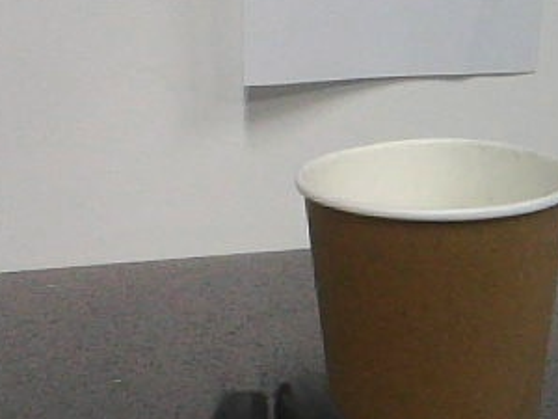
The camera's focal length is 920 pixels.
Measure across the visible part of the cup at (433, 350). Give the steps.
Actual span ≈ 6.9 cm
Edge pixels: (321, 333), (544, 368)
Span in the image = √((544 − 321)² + (368 − 333)²) = 226 px
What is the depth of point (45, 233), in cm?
62.0
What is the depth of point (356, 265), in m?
0.267
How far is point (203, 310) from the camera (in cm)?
52.9
